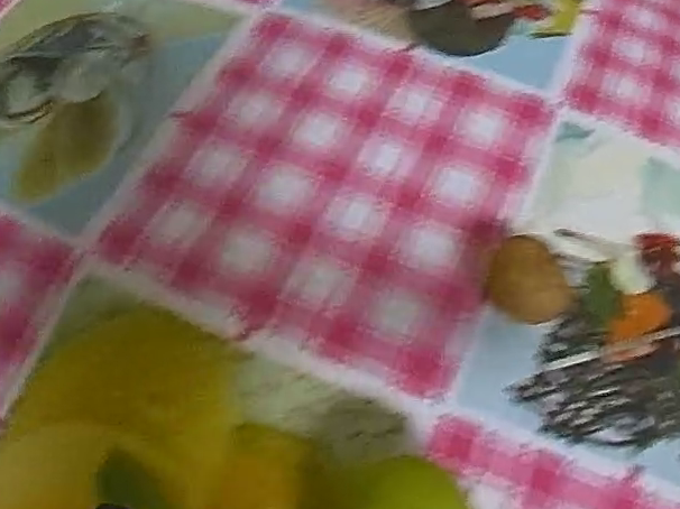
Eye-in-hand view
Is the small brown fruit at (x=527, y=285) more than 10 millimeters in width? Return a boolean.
true

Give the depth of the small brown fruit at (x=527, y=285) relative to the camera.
188 millimeters

